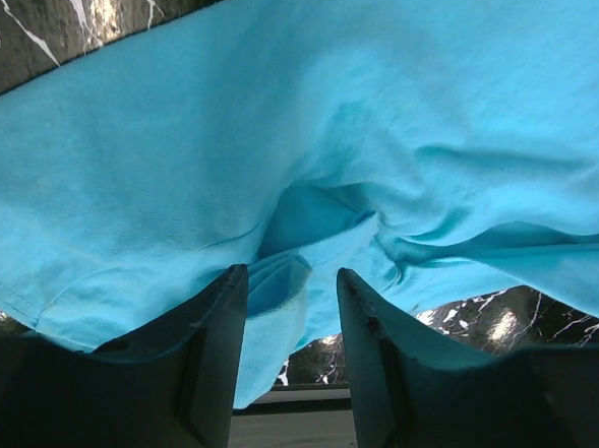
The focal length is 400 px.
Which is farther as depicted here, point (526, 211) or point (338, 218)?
point (526, 211)

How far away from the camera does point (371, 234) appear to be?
0.614ft

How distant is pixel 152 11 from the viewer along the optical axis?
0.140m

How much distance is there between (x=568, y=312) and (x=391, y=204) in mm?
232

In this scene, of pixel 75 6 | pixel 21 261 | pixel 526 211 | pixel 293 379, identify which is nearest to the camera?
pixel 75 6

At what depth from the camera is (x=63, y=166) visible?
0.486 feet

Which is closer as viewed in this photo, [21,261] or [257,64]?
[257,64]

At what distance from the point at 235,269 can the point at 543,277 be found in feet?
0.633

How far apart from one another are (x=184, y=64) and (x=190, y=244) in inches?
2.67

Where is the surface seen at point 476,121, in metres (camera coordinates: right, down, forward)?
(0.083, -0.048, 0.186)

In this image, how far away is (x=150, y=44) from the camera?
0.466ft

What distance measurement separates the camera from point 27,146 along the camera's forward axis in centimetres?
14.5

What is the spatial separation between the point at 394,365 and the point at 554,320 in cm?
33.1

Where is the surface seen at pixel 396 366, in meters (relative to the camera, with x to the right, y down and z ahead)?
(0.016, 0.023, 0.064)

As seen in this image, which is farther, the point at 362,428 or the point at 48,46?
the point at 48,46

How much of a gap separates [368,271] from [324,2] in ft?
0.464

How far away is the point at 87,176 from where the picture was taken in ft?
0.492

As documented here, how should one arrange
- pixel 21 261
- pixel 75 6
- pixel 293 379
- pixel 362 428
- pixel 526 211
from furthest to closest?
pixel 293 379
pixel 526 211
pixel 21 261
pixel 75 6
pixel 362 428

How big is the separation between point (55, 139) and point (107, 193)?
27 mm

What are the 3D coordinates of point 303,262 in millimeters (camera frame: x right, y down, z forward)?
(2, 17, 174)

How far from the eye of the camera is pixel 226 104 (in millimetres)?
149

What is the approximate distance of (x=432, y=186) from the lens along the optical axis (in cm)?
19.4

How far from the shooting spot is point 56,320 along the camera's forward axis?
0.188 meters
